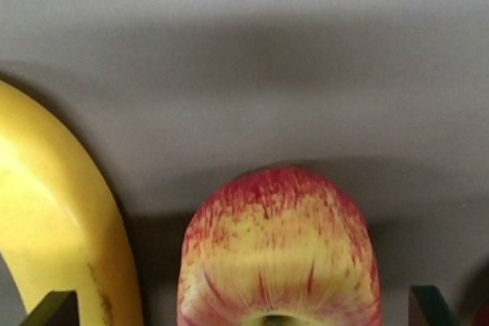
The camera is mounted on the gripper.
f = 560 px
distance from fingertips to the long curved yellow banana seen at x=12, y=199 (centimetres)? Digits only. 8.2
